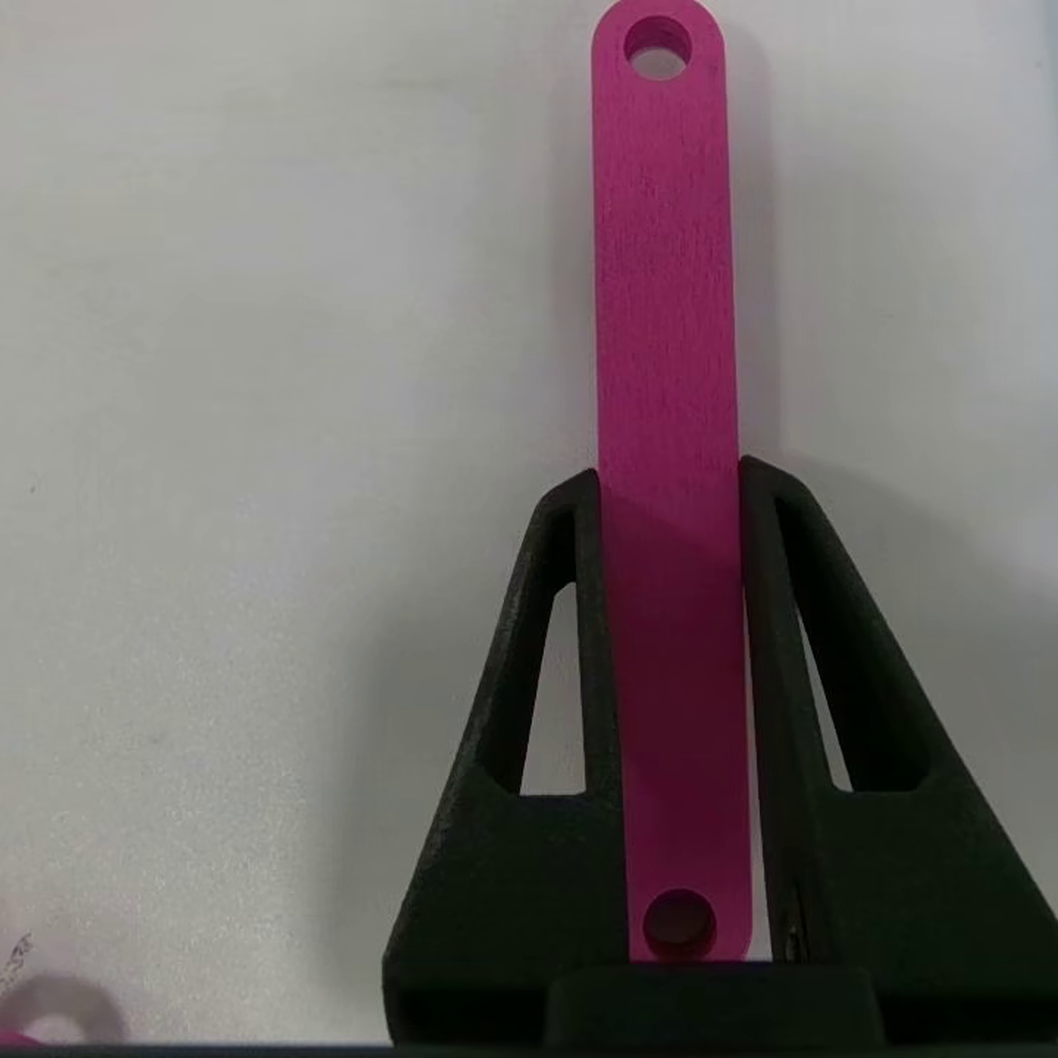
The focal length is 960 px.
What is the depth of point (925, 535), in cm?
12.7
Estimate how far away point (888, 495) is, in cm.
12.8
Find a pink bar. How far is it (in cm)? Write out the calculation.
Position in the image: (663, 152)
Edges: (601, 482), (736, 477)
Span in the image = sqrt((736 - 601)^2 + (482 - 477)^2) = 135 px
Actual span: about 1.7 cm
Distance = focal length * actual span / span in the image = 960 * 1.7 / 135 = 12.1 cm
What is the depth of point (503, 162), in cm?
13.4
